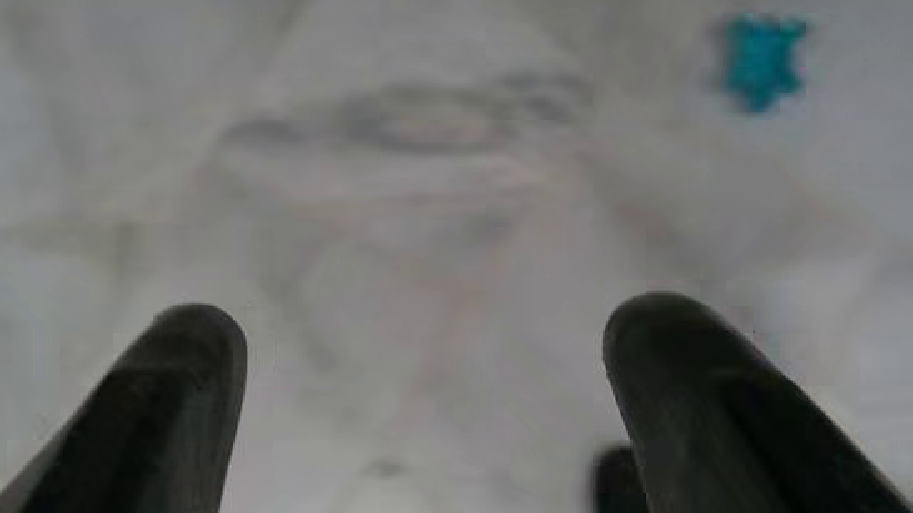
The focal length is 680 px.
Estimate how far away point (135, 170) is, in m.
0.74
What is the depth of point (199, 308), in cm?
9.6
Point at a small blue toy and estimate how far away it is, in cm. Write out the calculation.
Position in the image: (763, 44)
Edges: (725, 62), (794, 67)
Apparent size = √((794 − 725)² + (67 − 62)²) = 69 px
True size ≈ 6.1 cm
Distance from the camera = focal length × true size ÷ apparent size = 680 × 6.1 ÷ 69 = 60.1 cm
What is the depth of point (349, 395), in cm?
65.9
